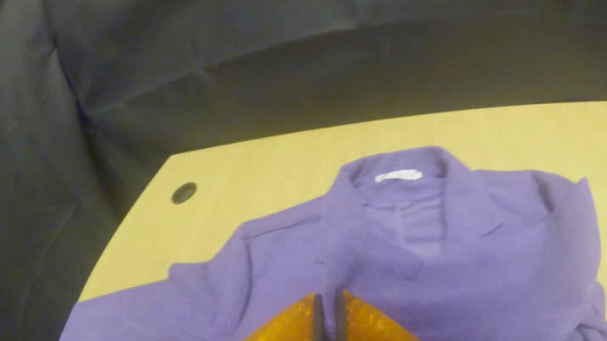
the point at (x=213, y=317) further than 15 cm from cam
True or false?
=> true
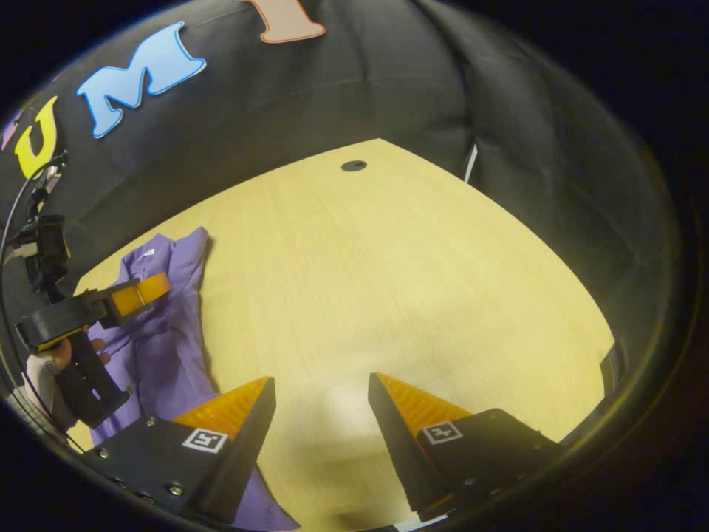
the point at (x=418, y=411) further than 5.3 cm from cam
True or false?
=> true
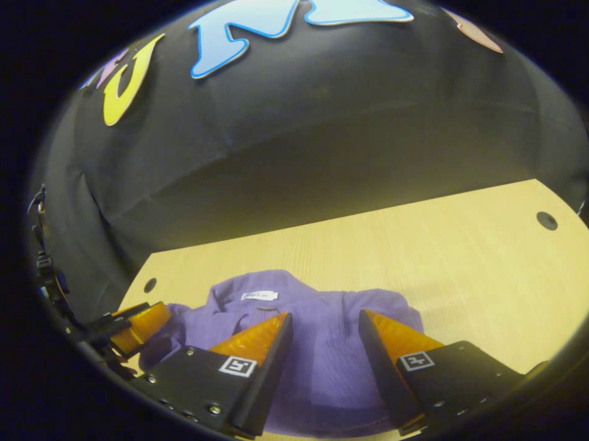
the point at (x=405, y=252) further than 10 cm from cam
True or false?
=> true
